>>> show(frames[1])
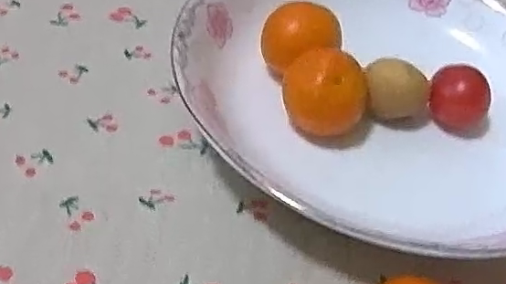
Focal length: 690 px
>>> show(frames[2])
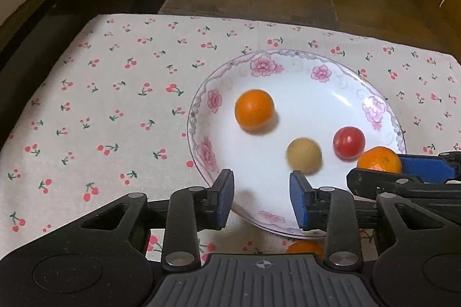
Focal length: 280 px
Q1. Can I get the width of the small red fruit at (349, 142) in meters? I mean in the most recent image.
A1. Around 0.028 meters

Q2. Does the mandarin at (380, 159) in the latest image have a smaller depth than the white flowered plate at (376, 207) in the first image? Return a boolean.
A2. True

